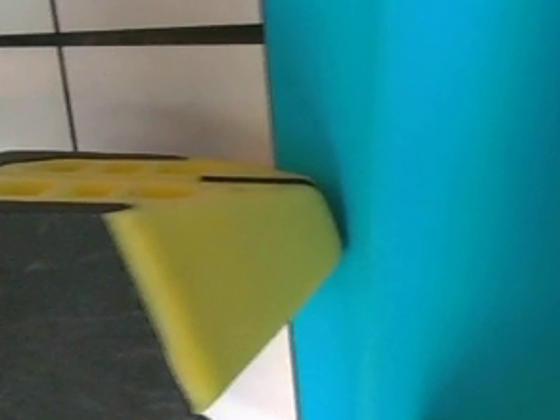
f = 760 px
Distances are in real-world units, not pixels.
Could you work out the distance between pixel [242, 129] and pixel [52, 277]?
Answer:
about 5.7 cm
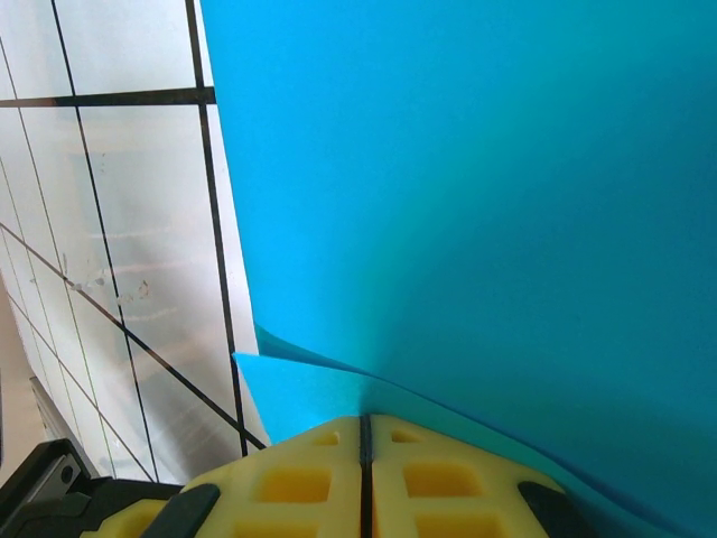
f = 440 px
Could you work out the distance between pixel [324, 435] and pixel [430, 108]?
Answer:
about 5.7 cm
